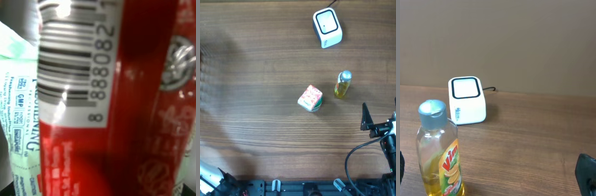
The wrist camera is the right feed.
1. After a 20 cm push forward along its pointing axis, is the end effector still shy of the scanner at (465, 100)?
Yes.
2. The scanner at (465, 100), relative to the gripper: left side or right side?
Left.
